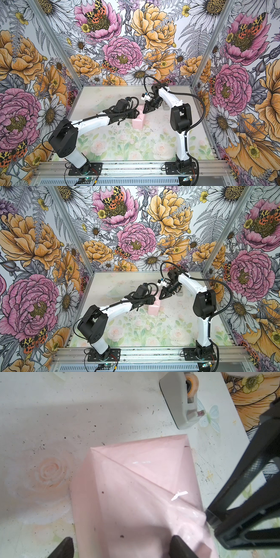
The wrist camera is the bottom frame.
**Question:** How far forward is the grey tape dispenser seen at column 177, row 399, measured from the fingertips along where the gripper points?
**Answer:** Close to 26.4 centimeters.

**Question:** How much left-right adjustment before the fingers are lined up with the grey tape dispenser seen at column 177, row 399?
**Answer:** For the grey tape dispenser seen at column 177, row 399: 12.0 centimeters right.

